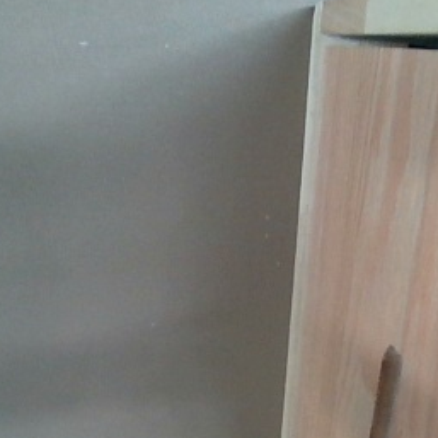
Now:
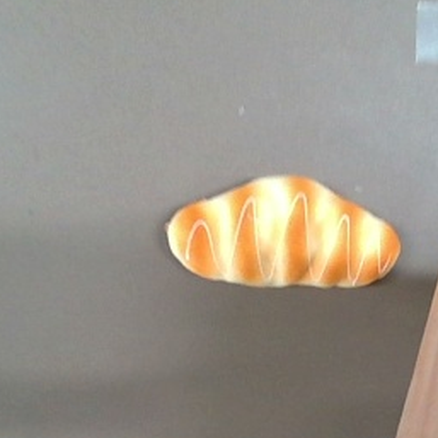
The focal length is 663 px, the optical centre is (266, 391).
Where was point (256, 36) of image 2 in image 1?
out of view
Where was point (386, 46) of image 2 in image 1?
out of view
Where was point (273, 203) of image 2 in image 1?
out of view
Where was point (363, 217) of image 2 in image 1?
out of view
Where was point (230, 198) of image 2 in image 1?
out of view
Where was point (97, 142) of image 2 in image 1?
out of view
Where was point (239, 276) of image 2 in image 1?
out of view
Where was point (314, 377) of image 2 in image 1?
out of view
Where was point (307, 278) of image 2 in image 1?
out of view
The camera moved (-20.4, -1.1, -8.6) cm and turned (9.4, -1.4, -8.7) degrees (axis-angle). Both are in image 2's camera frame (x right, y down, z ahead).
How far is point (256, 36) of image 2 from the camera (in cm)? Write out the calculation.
In image 1: out of view, so can't triangulate
Depth by eye ≈ 36.0 cm
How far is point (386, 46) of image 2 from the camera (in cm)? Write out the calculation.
In image 1: out of view, so can't triangulate
Depth by eye ≈ 36.8 cm
